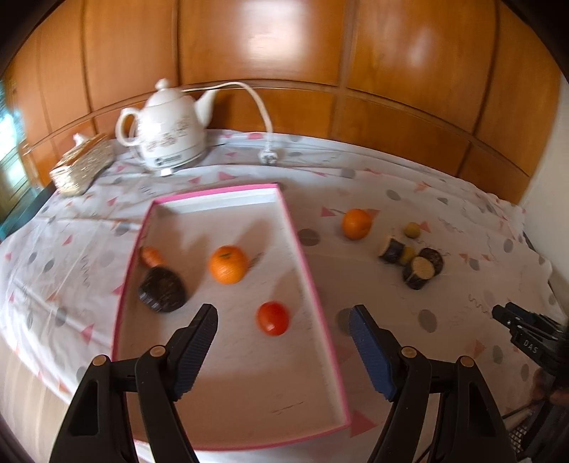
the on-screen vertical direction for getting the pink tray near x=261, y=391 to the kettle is up
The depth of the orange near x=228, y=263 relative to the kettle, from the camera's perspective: closer.
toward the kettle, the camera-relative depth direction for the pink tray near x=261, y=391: farther
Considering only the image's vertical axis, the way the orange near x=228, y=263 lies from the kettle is down.
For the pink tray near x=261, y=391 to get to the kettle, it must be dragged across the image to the left.
